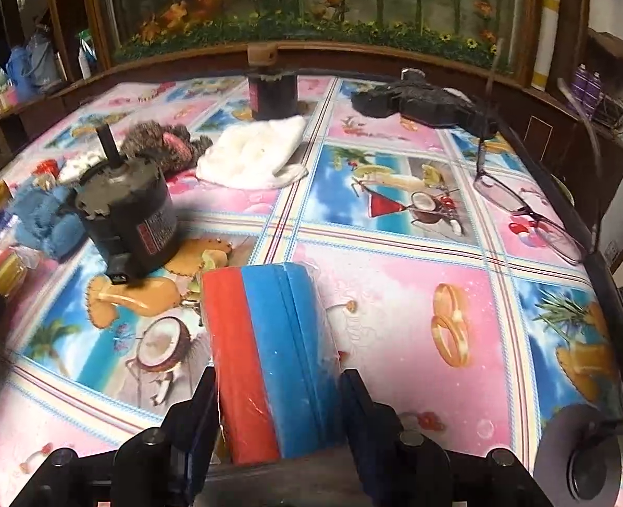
1. Please report the distance between the lens and the surface at <250, 323>. Tell me briefly.
From where the picture was taken, the surface at <250, 323> is about 115 millimeters away.
2. Need depth of the surface at <75, 218> from the camera. Tell me briefly.
The depth of the surface at <75, 218> is 182 millimeters.
3. From the camera, how far is the surface at <373, 411>? Tell me briefly.
The camera sees the surface at <373, 411> at a depth of 83 millimeters.
4. Estimate how far from the lens the surface at <443, 230> is. Tell me briefly.
The camera sees the surface at <443, 230> at a depth of 218 millimeters.
5. The surface at <416, 389> — depth? Tell me briefly.
From the viewpoint of this photo, the surface at <416, 389> is 135 millimeters away.
